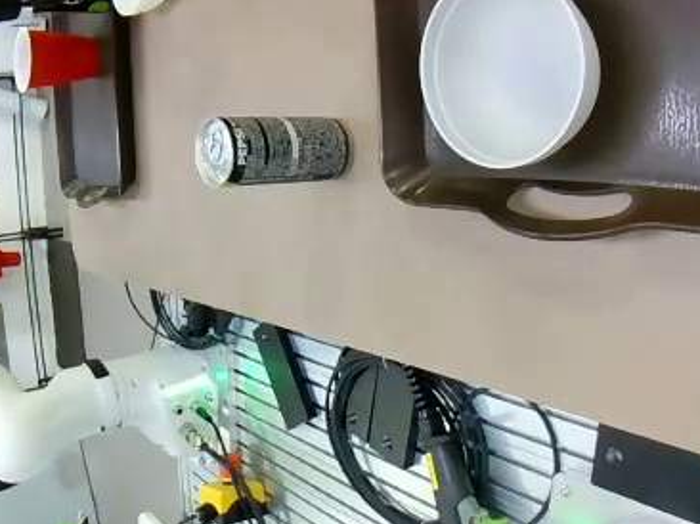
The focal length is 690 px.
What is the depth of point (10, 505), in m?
4.351
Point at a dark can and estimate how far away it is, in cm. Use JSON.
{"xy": [238, 150], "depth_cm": 47.4}
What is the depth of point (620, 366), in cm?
37.2
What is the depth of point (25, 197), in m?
3.952
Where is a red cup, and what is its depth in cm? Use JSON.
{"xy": [46, 60], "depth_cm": 84.4}
